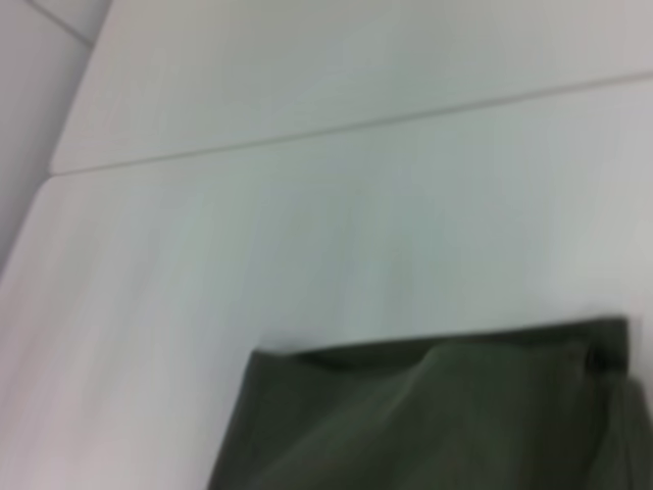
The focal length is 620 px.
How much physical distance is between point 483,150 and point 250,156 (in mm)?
228

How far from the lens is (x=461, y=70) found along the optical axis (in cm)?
43.7

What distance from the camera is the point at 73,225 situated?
702mm

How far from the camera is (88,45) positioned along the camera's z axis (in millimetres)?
888

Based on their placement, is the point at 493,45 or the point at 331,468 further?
the point at 493,45

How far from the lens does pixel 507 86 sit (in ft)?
1.34

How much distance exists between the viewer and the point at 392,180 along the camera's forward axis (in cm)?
43.7

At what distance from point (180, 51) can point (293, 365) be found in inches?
17.83

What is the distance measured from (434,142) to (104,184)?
1.381 ft

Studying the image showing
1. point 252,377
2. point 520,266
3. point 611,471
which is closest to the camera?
point 611,471

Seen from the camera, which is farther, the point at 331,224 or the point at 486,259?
the point at 331,224

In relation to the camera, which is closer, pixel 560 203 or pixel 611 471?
pixel 611 471

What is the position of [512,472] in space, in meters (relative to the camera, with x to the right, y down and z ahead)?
(0.086, 0.107, 0.297)

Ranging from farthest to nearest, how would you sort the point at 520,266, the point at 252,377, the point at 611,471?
the point at 252,377, the point at 520,266, the point at 611,471

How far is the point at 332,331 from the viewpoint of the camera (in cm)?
41.6

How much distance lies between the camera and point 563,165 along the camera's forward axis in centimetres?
36.1

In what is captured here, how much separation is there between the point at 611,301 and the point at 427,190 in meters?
0.14

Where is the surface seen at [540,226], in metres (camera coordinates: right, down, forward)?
(0.119, -0.012, 0.355)

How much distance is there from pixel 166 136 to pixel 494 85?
370 mm

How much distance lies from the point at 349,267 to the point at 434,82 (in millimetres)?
149

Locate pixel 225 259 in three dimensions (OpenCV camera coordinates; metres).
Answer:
(-0.088, 0.010, 0.514)

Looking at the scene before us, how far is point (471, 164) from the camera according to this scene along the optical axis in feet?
1.31

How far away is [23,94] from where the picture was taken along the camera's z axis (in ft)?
2.73
